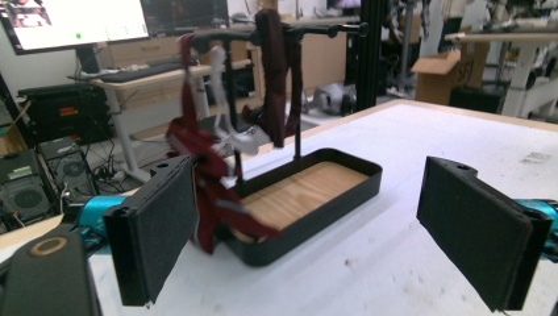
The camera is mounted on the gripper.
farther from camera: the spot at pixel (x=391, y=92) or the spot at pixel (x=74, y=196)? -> The spot at pixel (x=391, y=92)
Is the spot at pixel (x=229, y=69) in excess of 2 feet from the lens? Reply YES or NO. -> NO
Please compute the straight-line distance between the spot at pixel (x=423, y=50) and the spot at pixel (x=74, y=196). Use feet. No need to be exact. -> 13 feet
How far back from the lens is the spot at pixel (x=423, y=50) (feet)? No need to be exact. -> 12 feet
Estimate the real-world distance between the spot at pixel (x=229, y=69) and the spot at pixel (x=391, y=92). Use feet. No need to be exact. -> 11 feet
